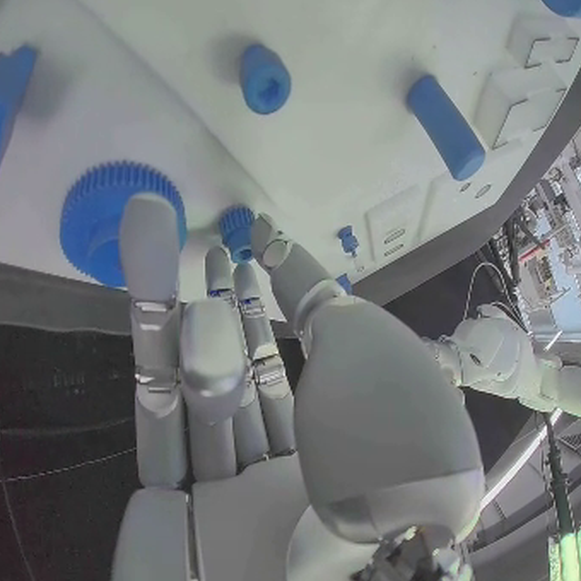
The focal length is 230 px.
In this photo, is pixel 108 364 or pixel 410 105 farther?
pixel 108 364

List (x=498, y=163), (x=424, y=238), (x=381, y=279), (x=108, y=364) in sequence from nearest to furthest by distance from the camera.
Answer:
(x=498, y=163) < (x=424, y=238) < (x=381, y=279) < (x=108, y=364)

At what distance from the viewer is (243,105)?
0.067 metres

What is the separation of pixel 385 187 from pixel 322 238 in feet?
0.207

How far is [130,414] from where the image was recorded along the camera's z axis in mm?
563

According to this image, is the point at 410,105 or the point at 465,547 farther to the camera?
the point at 465,547

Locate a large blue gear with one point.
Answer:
(101, 216)

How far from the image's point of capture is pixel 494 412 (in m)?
1.008

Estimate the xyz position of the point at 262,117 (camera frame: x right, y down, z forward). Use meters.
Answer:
(-0.011, -0.049, 0.073)

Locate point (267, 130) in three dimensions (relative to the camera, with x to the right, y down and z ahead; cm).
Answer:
(-0.9, -4.7, 7.9)

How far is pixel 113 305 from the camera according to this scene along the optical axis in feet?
0.515

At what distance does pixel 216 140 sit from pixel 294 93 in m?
0.038

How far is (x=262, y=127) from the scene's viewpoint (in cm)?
7.7

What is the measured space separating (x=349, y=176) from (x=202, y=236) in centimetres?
9.0

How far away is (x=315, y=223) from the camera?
17.1 cm

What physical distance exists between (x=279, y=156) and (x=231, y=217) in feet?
0.151

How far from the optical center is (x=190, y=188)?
0.339 feet

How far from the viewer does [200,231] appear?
0.430 ft
